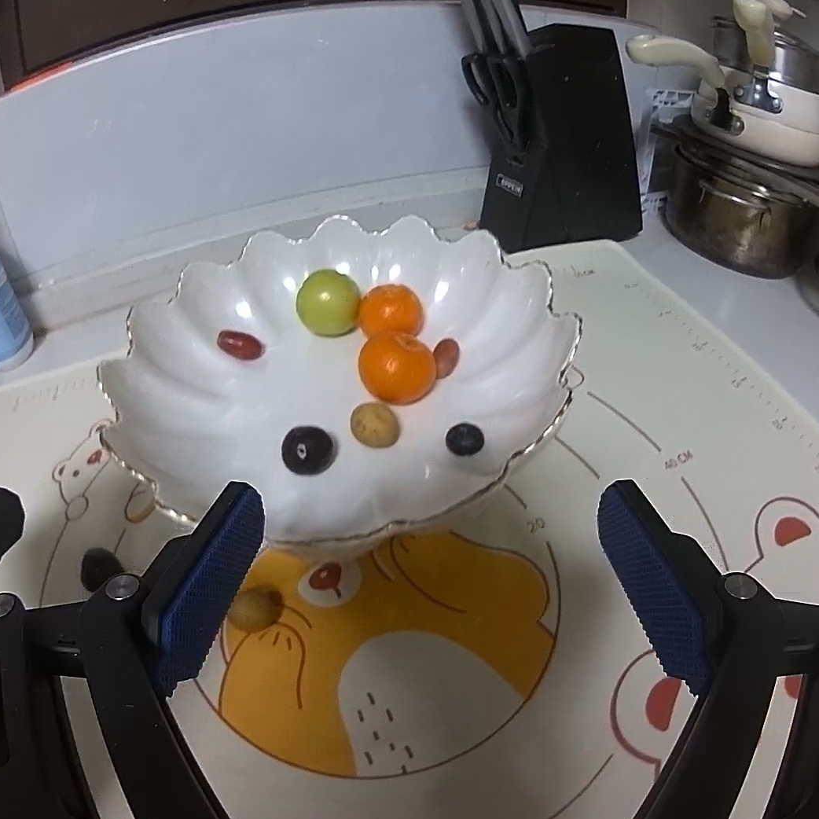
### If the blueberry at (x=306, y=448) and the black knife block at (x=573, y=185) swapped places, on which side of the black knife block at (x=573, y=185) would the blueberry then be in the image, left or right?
right

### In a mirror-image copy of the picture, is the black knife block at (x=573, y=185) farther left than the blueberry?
yes

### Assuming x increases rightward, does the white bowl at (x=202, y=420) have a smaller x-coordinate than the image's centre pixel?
yes

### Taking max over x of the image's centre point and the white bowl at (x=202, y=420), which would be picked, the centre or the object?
the centre

